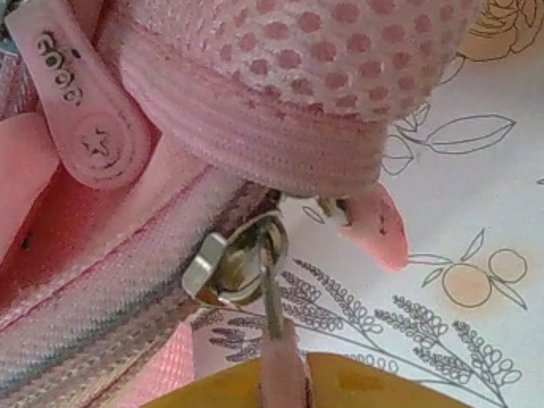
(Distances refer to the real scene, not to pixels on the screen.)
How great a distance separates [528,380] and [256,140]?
0.350ft

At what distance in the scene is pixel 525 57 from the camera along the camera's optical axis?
0.137 meters

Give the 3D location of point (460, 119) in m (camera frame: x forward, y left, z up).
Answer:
(0.145, -0.045, 0.020)

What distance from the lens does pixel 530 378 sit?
0.483 ft

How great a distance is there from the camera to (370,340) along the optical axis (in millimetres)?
165

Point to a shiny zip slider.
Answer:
[240, 261]

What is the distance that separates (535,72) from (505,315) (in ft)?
0.188

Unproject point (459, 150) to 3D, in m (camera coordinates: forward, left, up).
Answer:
(0.147, -0.045, 0.013)

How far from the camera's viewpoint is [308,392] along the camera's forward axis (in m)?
0.079

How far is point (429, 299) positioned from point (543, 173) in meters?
0.041

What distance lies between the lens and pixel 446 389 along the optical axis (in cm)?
15.7

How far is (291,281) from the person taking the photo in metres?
0.173

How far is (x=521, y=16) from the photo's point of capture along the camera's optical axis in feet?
0.445

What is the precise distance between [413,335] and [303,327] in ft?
0.100

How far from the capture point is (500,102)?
14.1cm
